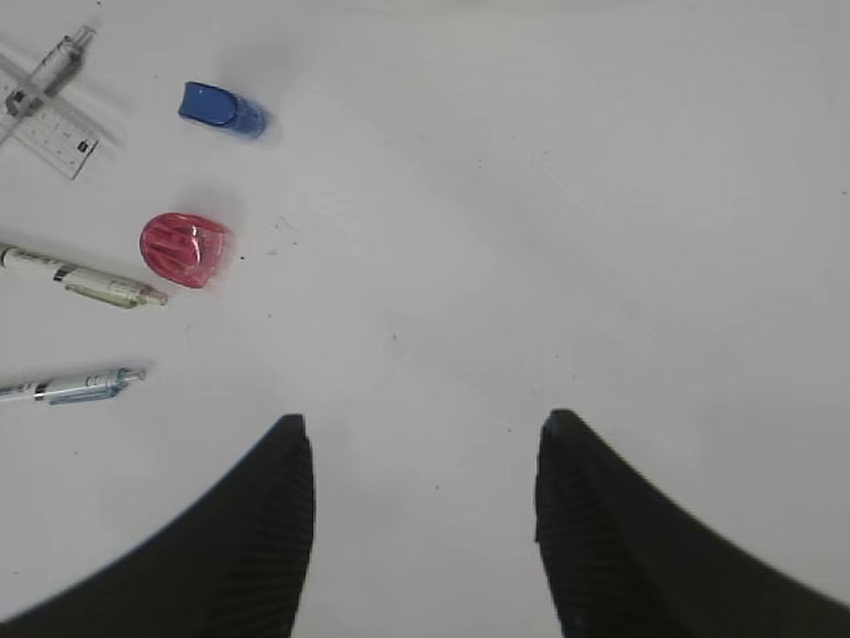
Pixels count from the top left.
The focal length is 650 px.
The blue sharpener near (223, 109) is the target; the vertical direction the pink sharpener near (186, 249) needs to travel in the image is up.
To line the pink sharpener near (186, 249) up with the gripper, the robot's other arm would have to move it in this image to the right.
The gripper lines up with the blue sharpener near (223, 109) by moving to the left.
